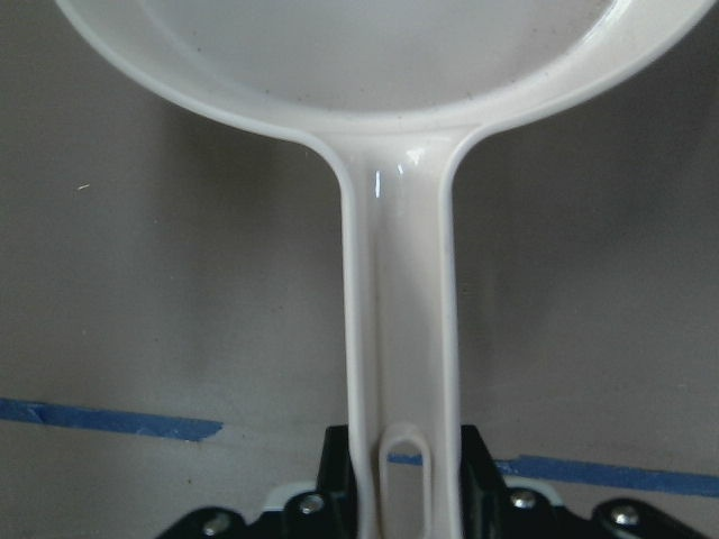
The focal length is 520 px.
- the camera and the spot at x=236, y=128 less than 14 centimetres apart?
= nope
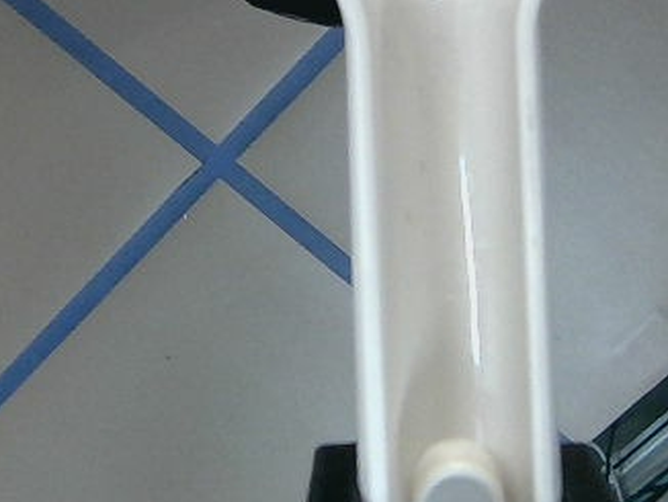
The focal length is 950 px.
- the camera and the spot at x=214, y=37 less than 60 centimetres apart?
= yep
